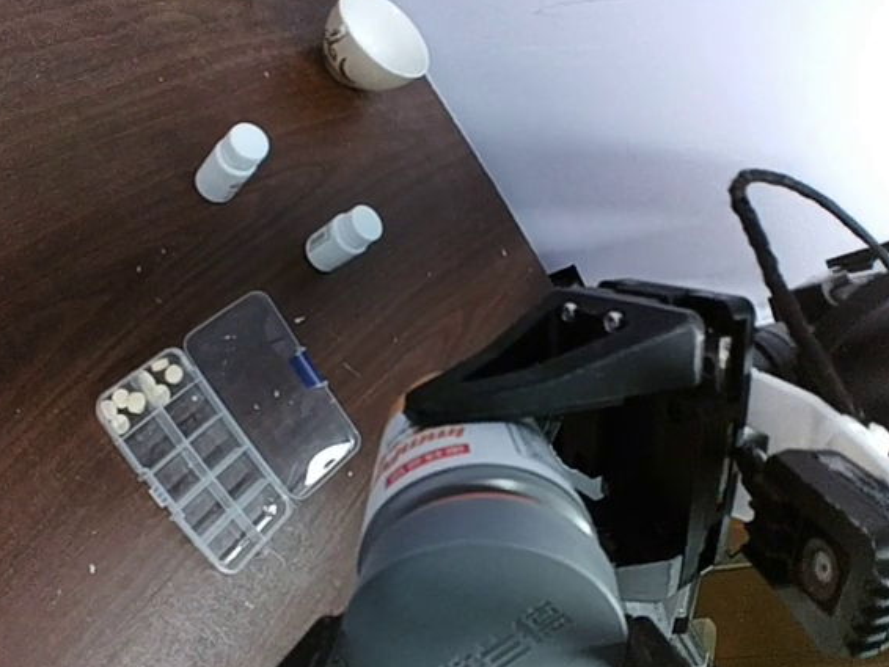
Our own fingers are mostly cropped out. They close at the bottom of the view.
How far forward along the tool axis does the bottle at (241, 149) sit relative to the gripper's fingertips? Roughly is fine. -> In the pointing direction, the distance still to close between the jaws and the bottle at (241, 149) is 264 mm.
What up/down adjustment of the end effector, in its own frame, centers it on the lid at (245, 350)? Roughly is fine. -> The up/down move of the end effector in its own frame that lines it up with the lid at (245, 350) is 35 mm down.
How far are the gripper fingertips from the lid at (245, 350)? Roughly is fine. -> The distance from the fingertips to the lid at (245, 350) is 293 mm.
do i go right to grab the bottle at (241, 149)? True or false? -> false
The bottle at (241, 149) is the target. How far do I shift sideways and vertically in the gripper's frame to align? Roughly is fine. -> Aligning the claw with the bottle at (241, 149) in the gripper frame takes 156 mm to the left and 96 mm up.
